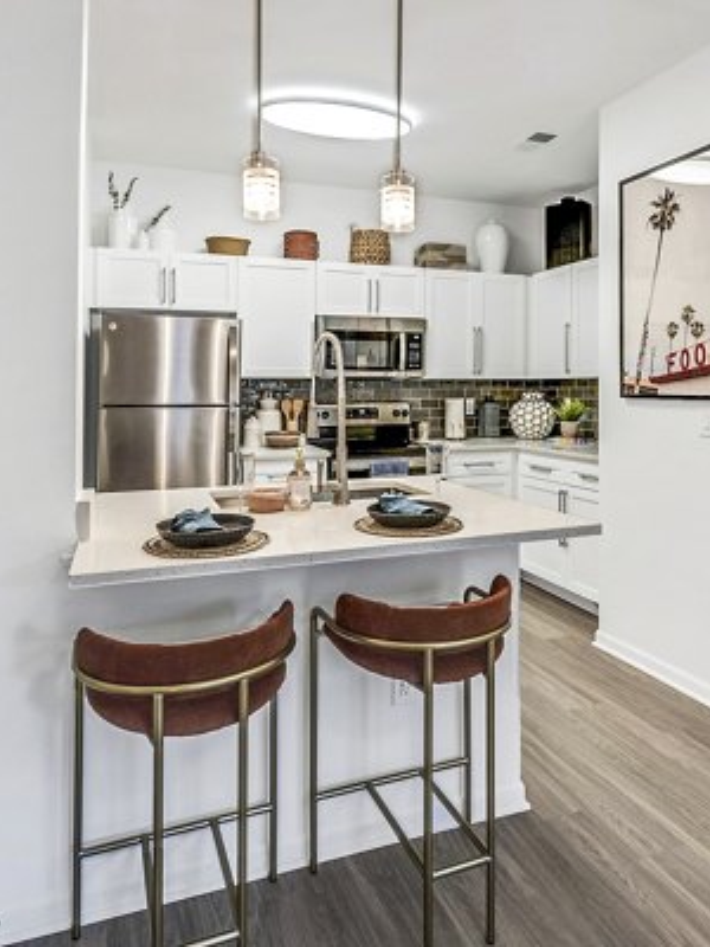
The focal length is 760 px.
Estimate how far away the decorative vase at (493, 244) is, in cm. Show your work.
Edge pixels: (491, 220), (491, 274)
Actual span ≈ 37.5 cm
Span in the image = 274 - 220 = 54 px
Depth = focal length * actual span / span in the image = 760 * 37.5 / 54 = 527.8 cm
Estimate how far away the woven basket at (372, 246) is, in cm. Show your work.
Edge pixels: (348, 246), (391, 246)
Actual span ≈ 28.0 cm
Span in the image = 391 - 348 = 43 px
Depth = focal length * actual span / span in the image = 760 * 28.0 / 43 = 494.9 cm
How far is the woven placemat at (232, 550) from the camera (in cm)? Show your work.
Edge pixels: (141, 549), (269, 542)
Actual span ≈ 28.9 cm
Span in the image = sqrt((269 - 141)^2 + (549 - 542)^2) = 128 px
Depth = focal length * actual span / span in the image = 760 * 28.9 / 128 = 171.6 cm
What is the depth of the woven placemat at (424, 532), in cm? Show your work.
Edge pixels: (353, 527), (463, 527)
Actual span ≈ 28.2 cm
Span in the image = 463 - 353 = 110 px
Depth = focal length * actual span / span in the image = 760 * 28.2 / 110 = 194.8 cm
